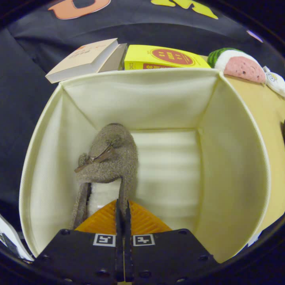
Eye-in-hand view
Distance of the tan book at column 83, row 60 from the lens? (Unit: m)
0.232
Camera distance of pixel column 101, row 56? (Unit: m)
0.245
What distance is pixel column 146, row 50 from the camera at? (Unit: m)
0.300
How long would a straight line from the yellow book at column 161, row 60 to the tan book at column 83, row 60 be? (Unit: m)
0.205
is the yellow book at column 161, row 60 further away than 0.59 meters from cam
Answer yes or no.
no
